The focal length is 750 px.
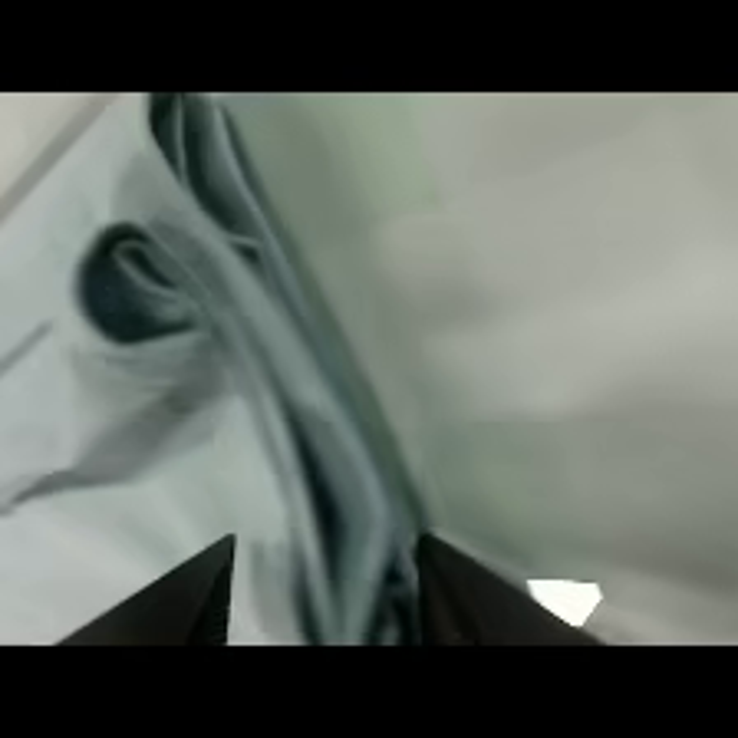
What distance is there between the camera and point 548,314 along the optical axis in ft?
0.459

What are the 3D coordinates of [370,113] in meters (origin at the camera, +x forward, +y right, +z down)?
(0.145, 0.010, -0.057)

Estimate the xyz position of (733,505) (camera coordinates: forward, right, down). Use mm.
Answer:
(134, 73, 17)

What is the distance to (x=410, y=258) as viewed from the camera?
6.11 inches

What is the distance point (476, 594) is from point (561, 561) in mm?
23

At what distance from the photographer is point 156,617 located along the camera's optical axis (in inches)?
5.53

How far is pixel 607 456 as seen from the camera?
5.72 inches

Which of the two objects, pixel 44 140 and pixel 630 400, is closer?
pixel 630 400

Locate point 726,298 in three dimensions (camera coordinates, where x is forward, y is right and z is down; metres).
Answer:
(0.118, 0.063, -0.017)

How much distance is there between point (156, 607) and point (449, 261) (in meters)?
0.088

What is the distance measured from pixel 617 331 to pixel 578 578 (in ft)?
0.194

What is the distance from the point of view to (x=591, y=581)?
162mm

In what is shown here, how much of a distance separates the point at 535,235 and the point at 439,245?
2.1cm

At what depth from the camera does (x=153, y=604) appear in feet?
0.482

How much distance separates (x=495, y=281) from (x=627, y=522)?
5.4 centimetres

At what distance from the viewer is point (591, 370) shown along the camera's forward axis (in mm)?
139

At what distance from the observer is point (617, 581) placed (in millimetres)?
157

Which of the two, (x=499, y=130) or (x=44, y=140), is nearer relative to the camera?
(x=499, y=130)

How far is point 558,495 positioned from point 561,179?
65 mm

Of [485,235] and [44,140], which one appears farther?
[44,140]

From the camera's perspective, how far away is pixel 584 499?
153 mm
